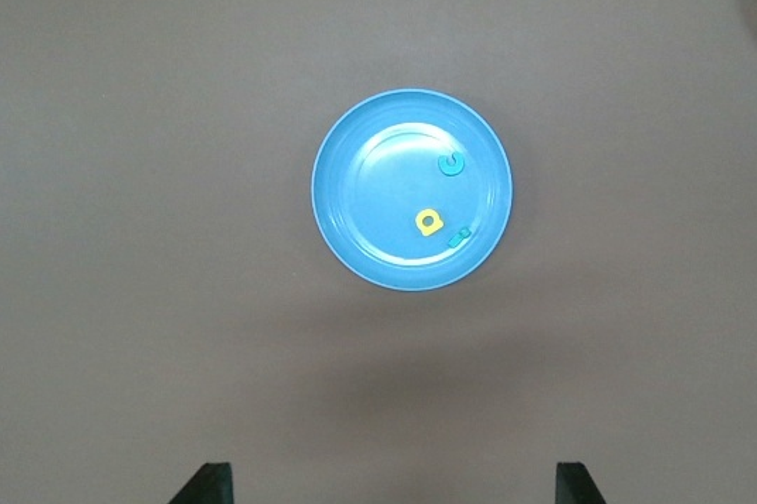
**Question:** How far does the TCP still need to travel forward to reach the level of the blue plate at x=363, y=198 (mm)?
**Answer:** 403 mm

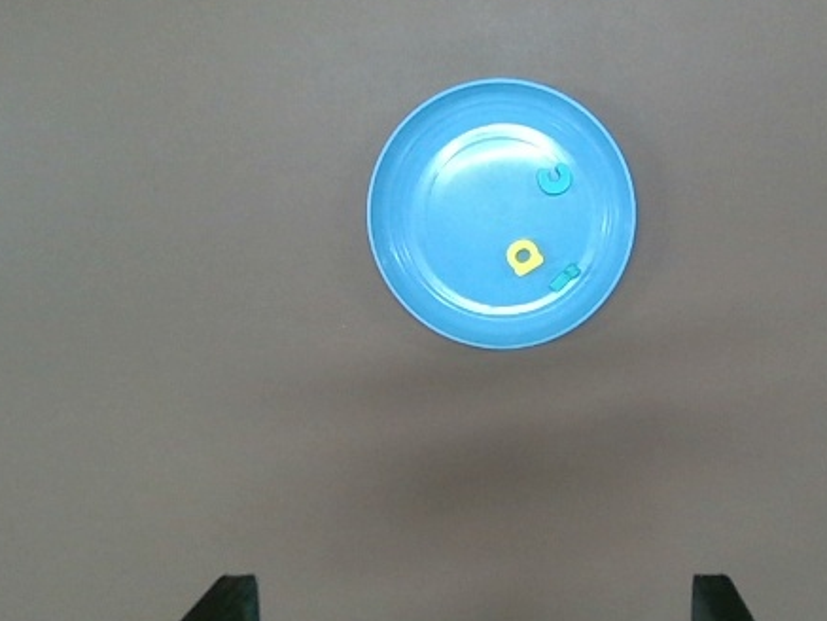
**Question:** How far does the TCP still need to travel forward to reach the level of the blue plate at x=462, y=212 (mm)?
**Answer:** 403 mm

